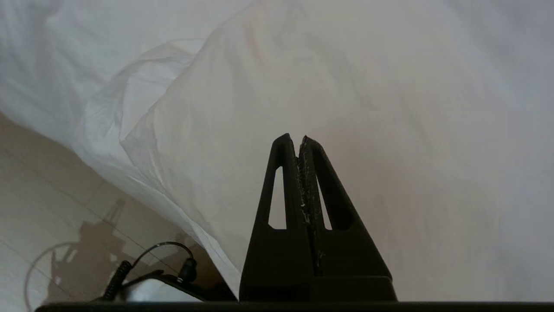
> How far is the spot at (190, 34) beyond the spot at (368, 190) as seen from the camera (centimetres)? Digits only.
4.2
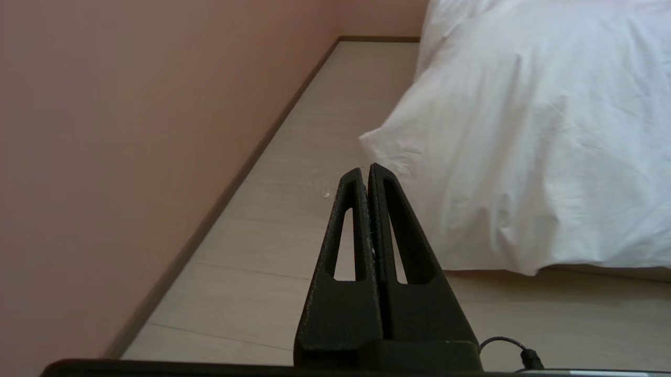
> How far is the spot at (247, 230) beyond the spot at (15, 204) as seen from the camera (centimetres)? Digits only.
55.0
